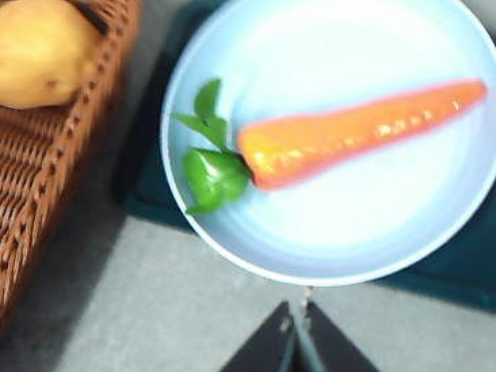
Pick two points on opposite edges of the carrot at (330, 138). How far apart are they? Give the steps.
Real span ≈ 13.0 cm
Endpoints: (245, 160), (473, 103)
Span in pixels = √((473 - 245)² + (160 - 103)²) = 235 px
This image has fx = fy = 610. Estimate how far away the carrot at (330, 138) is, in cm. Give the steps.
Depth = focal length × real span / span in pixels = 610 × 13.0 / 235 = 33.7 cm
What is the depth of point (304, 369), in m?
0.110
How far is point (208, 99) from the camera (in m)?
0.346
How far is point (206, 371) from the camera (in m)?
0.349
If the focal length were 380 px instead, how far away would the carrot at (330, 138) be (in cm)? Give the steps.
Depth = focal length × real span / span in pixels = 380 × 13.0 / 235 = 21.0 cm
